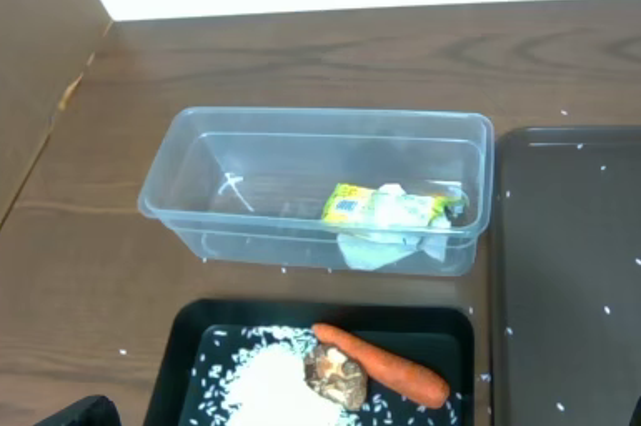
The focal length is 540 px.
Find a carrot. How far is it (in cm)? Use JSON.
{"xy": [392, 370], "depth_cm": 45.7}
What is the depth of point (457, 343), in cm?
48.8
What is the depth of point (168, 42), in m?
0.780
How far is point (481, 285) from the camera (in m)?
0.516
